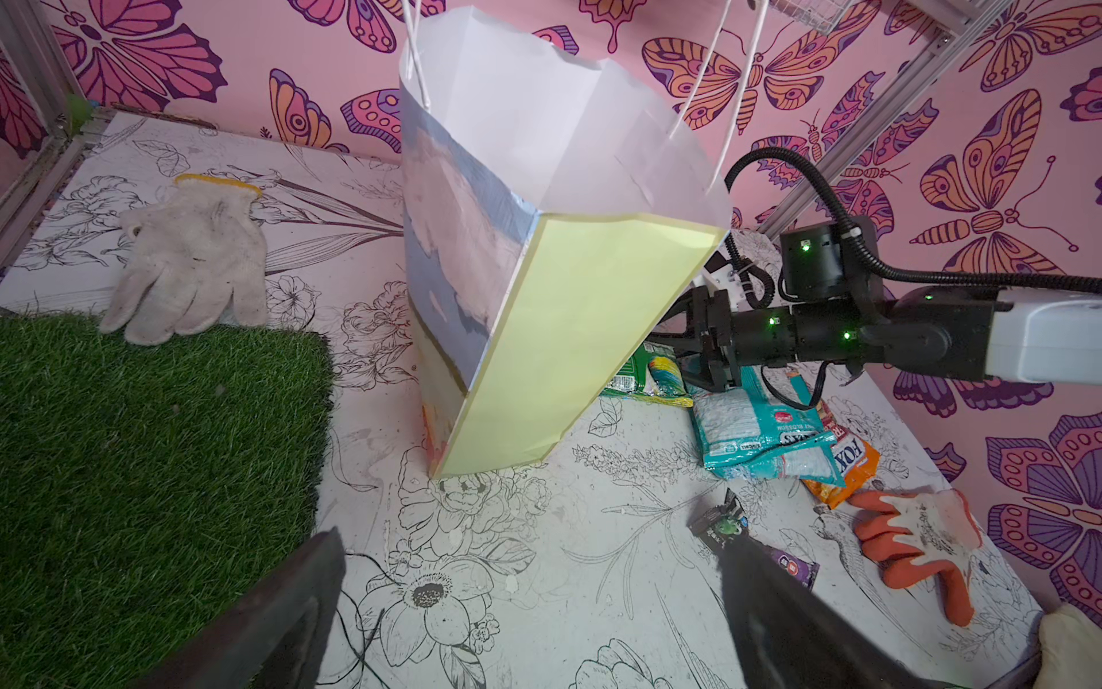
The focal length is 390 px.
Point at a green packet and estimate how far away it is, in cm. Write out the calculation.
Pixel: (648, 376)
Endpoints: (646, 400), (654, 343)
Span in the image = sqrt((654 - 646)^2 + (400 - 343)^2) = 58 px
Actual span ≈ 6.7 cm
Distance = focal length * actual span / span in the image = 390 * 6.7 / 58 = 45.1 cm
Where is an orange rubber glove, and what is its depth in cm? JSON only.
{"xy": [924, 534], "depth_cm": 47.8}
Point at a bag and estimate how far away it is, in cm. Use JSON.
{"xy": [518, 317], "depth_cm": 20.4}
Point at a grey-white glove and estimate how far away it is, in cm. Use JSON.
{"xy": [201, 247], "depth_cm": 38.0}
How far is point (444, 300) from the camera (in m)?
0.217
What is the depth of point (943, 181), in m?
0.648
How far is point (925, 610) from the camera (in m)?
0.441
